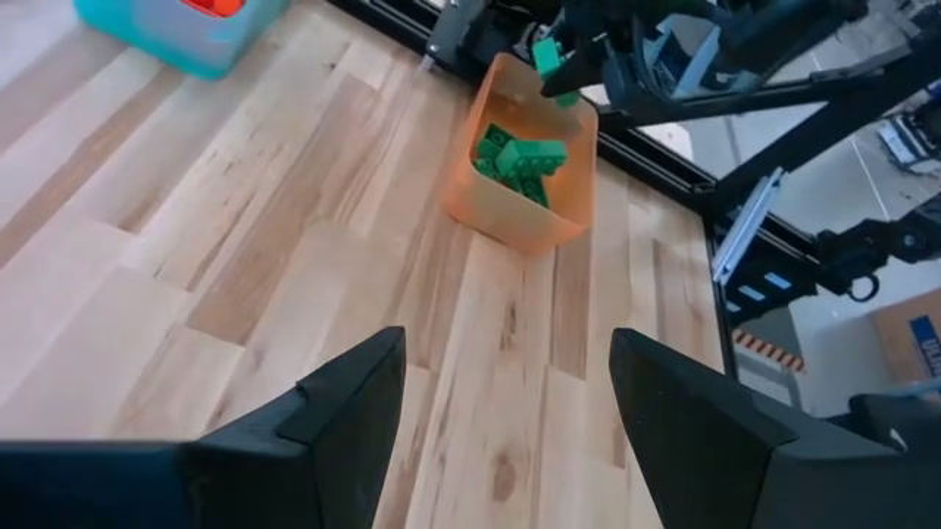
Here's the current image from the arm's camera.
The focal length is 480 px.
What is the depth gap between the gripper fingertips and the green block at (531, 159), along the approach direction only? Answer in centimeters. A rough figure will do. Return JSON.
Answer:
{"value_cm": 36}
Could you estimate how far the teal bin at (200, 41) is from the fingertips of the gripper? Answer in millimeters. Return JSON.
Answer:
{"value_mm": 388}
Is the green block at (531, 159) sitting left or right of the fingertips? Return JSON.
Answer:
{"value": "right"}
